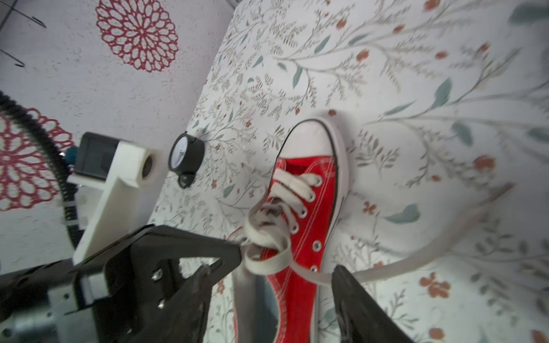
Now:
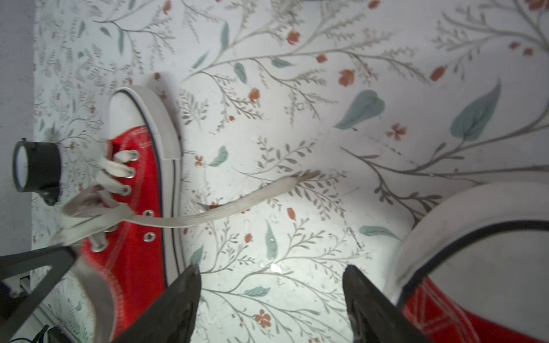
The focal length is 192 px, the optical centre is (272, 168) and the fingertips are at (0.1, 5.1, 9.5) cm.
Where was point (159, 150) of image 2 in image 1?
[339, 184]
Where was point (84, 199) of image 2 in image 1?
[262, 206]
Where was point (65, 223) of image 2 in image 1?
[245, 224]
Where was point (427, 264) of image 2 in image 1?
out of view
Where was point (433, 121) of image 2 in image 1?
out of view
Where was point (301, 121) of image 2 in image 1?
out of view
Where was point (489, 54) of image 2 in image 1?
out of view
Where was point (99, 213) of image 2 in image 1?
[279, 225]
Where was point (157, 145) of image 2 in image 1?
[339, 178]
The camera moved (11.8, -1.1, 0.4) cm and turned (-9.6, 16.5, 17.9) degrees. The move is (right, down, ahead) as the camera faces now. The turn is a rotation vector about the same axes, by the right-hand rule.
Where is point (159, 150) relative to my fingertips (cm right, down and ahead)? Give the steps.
Same point in image 1: (339, 184)
Lens distortion: small
With the camera's turn undone = (339, 184) rotated by (9.6, -16.5, -17.9) degrees = (279, 140)
Disparity in x = 279 - 159 = 120 px
Pixels from centre = 279 - 272 = 7 px
Depth = (focal length * move right - pixels from centre * move ahead) / disparity = (192 * 11.8 - 7 * 0.4) / 120 = (2265.6 - 2.8) / 120 = 2262.8 / 120 = 18.9 cm
Right of the camera ≈ -11.1 cm
Down from the camera ≈ -1.6 cm
Offset = (right, down, depth) - fingertips = (-11.1, -1.6, 18.9) - (0.1, 5.1, 9.5) = (-11.2, -6.7, 9.4) cm
Is that point where the fingertips would close? no
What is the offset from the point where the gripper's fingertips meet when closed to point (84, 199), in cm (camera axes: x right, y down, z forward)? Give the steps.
Same point in image 1: (262, 206)
Lens distortion: small
With the camera's turn undone = (262, 206) rotated by (9.6, -16.5, -17.9) degrees = (214, 185)
Disparity in x = 214 - 84 = 130 px
Pixels from centre = 214 - 272 = -58 px
Depth = (focal length * move right - pixels from centre * move ahead) / disparity = (192 * 11.8 - (-58) * 0.4) / 130 = (2265.6 - (-23.2)) / 130 = 2288.8 / 130 = 17.6 cm
Right of the camera = (x - centre x) * depth / focal length = (84 - 272) * 17.6 / 192 = -17.2 cm
Down from the camera = (y - centre y) * depth / focal length = (199 - 168) * 17.6 / 192 = 2.8 cm
Offset = (right, down, depth) - fingertips = (-17.2, 2.8, 17.6) - (0.1, 5.1, 9.5) = (-17.3, -2.3, 8.1) cm
Is that point where the fingertips would close? no
